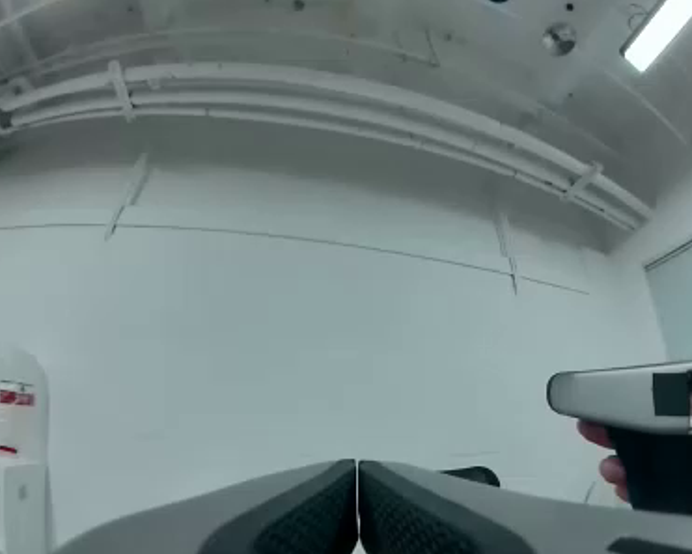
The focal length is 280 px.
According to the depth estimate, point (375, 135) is 163 cm from the camera.
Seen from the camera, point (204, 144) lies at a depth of 186 cm.
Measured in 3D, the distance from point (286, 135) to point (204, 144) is 59 cm.
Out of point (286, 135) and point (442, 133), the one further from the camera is point (286, 135).
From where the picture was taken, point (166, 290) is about 131 cm away.
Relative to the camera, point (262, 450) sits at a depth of 104 cm.
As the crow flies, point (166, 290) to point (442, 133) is 176 cm.
